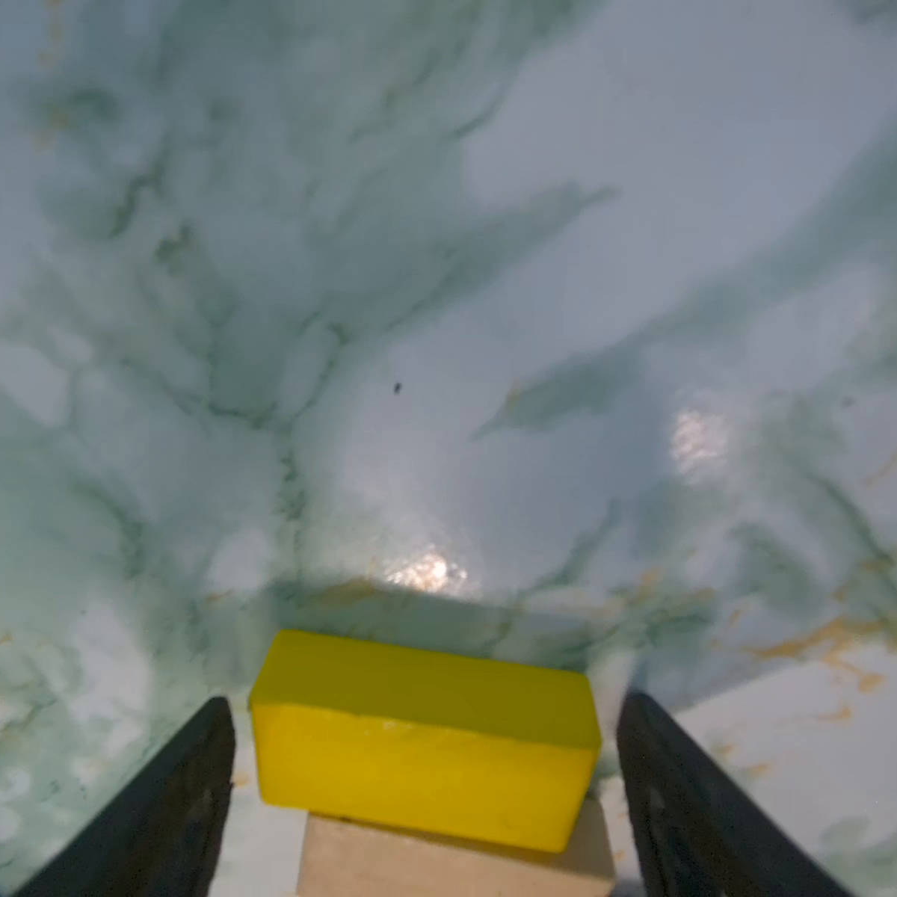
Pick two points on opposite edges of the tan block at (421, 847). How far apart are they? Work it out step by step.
Actual size ≈ 5.8 cm
Opposite edges: (303, 847), (610, 847)
Size in pixels = 610 - 303 = 307 px
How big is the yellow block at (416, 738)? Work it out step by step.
Actual size ≈ 5.5 cm
Opposite edges: (251, 712), (593, 767)
Size in pixels = √((593 - 251)² + (767 - 712)²) = 346 px
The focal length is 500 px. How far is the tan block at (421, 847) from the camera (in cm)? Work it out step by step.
Depth = focal length · actual size / size in pixels = 500 · 5.8 / 307 = 9.4 cm
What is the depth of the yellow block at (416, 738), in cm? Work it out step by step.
Depth = focal length · actual size / size in pixels = 500 · 5.5 / 346 = 7.9 cm
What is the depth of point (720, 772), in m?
0.074
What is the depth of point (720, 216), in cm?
6.1
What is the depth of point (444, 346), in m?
0.070
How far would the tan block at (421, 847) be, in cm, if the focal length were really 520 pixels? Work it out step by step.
Depth = focal length · actual size / size in pixels = 520 · 5.8 / 307 = 9.8 cm
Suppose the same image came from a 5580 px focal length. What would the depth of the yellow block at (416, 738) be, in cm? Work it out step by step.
Depth = focal length · actual size / size in pixels = 5580 · 5.5 / 346 = 88.7 cm
